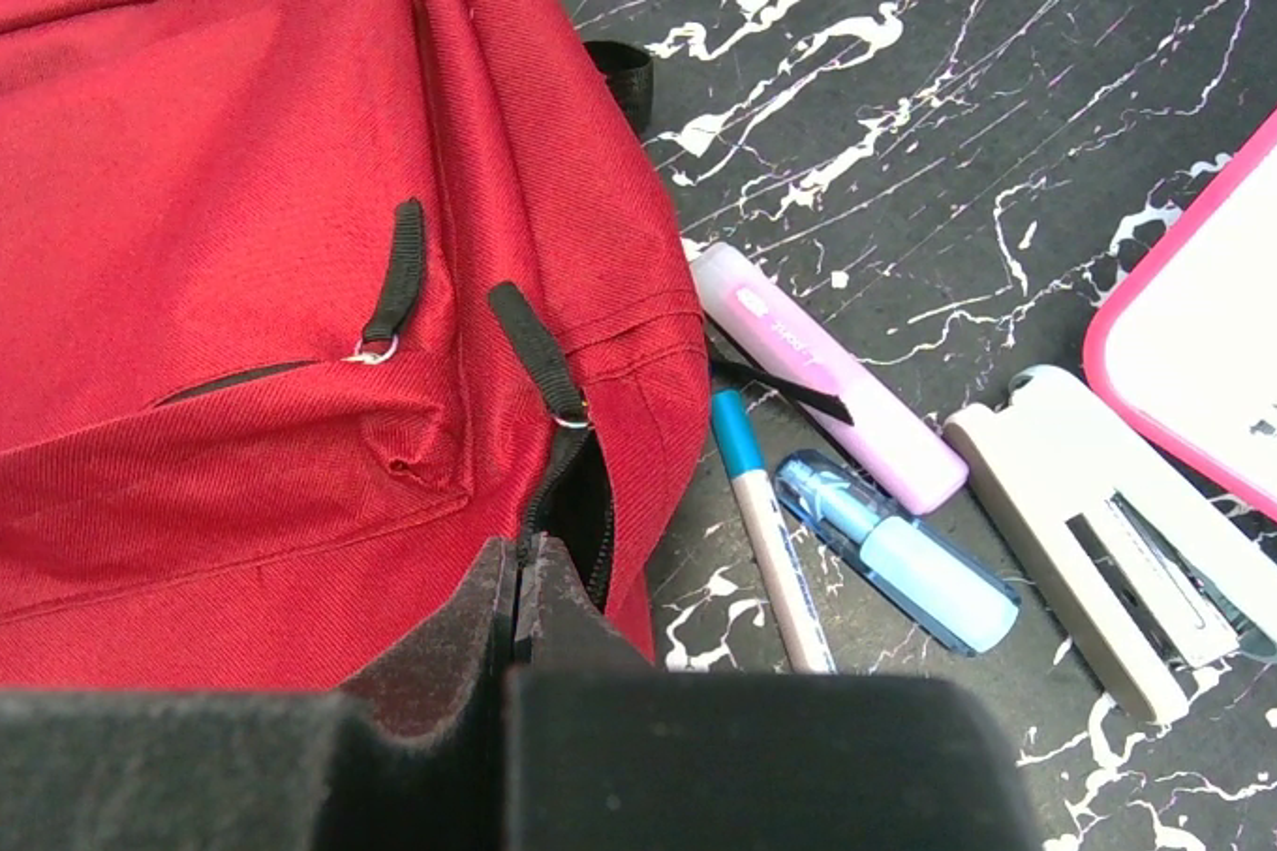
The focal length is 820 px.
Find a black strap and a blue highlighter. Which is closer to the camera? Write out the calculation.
Black strap: at (622, 61), depth: about 30.6 cm
Blue highlighter: at (954, 600), depth: about 25.2 cm
Compare the depths: 25.2 < 30.6
Answer: blue highlighter
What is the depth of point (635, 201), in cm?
22.8
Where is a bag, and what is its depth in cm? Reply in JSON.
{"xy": [235, 333], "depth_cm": 23.1}
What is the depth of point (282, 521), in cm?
24.1
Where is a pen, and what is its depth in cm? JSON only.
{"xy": [733, 433], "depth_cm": 28.6}
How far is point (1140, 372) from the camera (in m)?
0.239
